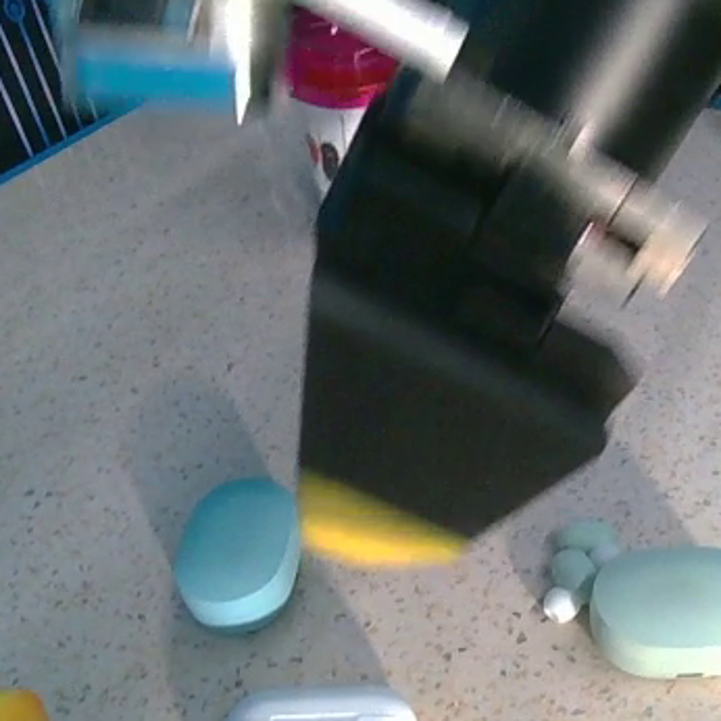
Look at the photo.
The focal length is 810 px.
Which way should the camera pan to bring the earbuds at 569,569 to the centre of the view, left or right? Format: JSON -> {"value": "right"}
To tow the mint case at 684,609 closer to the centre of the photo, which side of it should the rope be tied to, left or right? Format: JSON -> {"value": "left"}
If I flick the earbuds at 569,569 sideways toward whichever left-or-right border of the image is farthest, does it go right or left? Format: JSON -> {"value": "left"}
